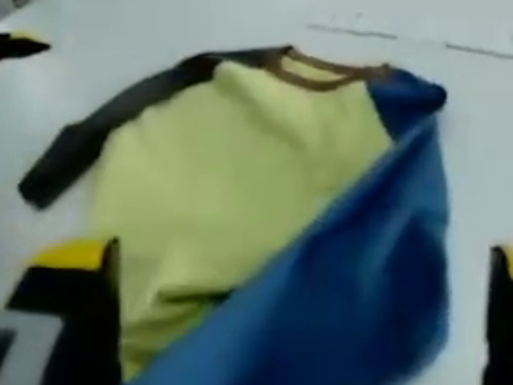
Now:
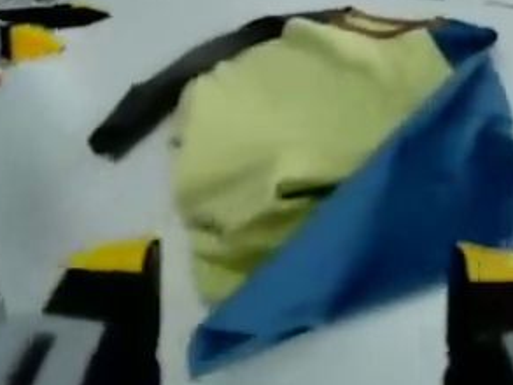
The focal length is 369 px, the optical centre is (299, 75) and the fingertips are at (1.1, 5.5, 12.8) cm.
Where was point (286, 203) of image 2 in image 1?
[168, 310]
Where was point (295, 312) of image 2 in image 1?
out of view
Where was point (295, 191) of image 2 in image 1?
[179, 297]
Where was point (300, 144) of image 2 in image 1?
[193, 235]
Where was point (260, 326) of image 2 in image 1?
out of view
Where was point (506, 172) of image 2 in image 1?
[425, 286]
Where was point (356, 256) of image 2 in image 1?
[240, 370]
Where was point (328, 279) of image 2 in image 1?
out of view
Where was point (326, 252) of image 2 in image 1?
[207, 364]
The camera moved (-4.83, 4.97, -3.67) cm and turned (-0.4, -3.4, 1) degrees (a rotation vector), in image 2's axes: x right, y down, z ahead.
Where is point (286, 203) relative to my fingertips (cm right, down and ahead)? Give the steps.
In image 1: (168, 310)
Lens distortion: too large to triangulate
Depth by eye ≈ 19.7 cm
Right of the camera ≈ -0.7 cm
Down from the camera ≈ 7.2 cm
From the fingertips = (right, down, depth) − fingertips = (-0.7, 7.2, 19.7) − (1.1, 5.5, 12.8) = (-1.8, 1.7, 6.9) cm
Between the fingers? no
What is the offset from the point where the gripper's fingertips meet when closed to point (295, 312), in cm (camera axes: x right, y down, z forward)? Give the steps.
In image 1: out of view, so can't triangulate
Depth by eye ≈ 15.7 cm
Right of the camera ≈ -0.2 cm
Down from the camera ≈ 11.9 cm
From the fingertips = (right, down, depth) − fingertips = (-0.2, 11.9, 15.7) − (1.1, 5.5, 12.8) = (-1.3, 6.4, 2.9) cm
Between the fingers? no
